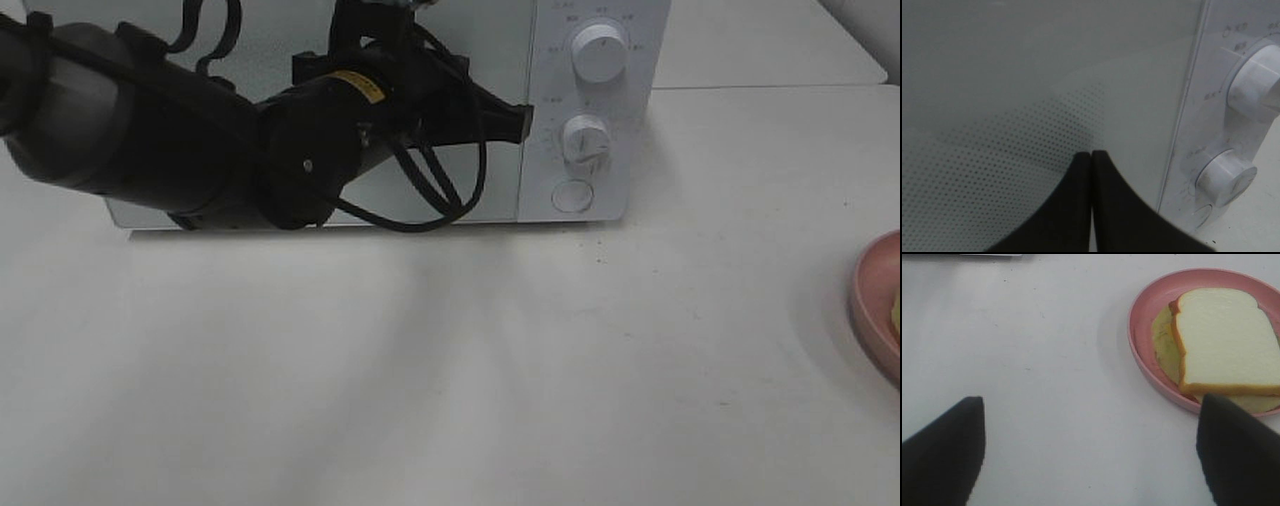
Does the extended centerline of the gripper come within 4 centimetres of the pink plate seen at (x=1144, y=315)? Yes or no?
no
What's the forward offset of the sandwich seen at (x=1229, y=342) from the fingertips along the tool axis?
24.0 centimetres
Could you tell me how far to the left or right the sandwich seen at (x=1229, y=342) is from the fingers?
right 14.7 centimetres
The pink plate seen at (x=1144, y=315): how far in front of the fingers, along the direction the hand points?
32.2 centimetres
